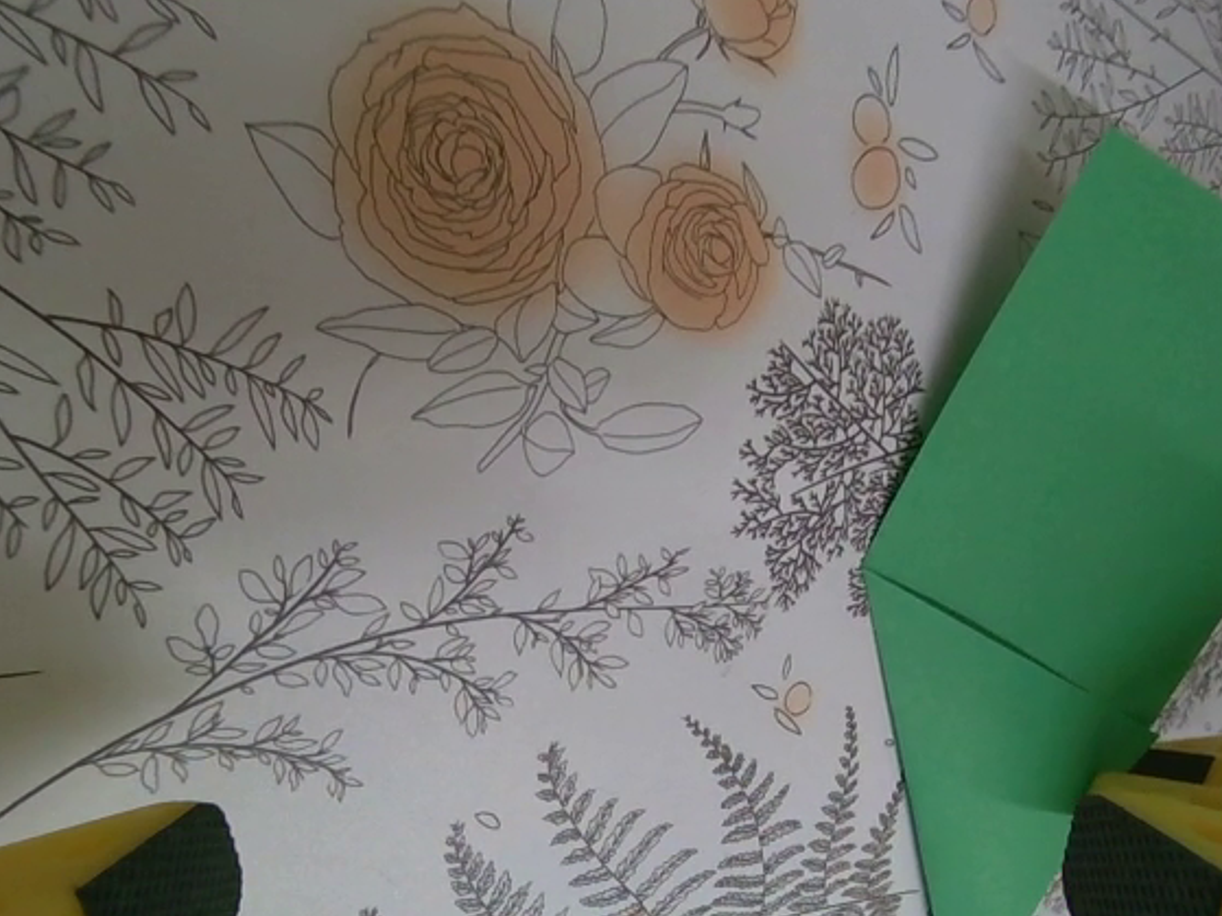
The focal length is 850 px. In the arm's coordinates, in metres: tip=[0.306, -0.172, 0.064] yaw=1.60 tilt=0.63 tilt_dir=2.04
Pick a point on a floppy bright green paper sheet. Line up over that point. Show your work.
Floppy bright green paper sheet: pixel (1122, 447)
Going straight down, the gripper lands at: (471, 693)
Gap right in the image ≈ 0.139 m
Gap up in the image ≈ 0.031 m
Image right, in the arm's axes = (cos(yaw), sin(yaw)) = (cos(1.60), sin(1.60)) = (-0.029, 1.000)
Image up, in the arm's axes = (-sin(yaw), cos(yaw)) = (-1.000, -0.029)
Move = gap right × image right + gap up × image up = 0.139 × (-0.029, 1.000) + 0.031 × (-1.000, -0.029) = (-0.035, 0.138) m
Target = tip + move = (0.306, -0.172) + (-0.035, 0.138) = (0.271, -0.034) m
Length of the move = √((-0.035)² + 0.138²) = 0.142 m
Lined up before the move (within 0.02 m)? 0.142 ≥ 0.02, so no
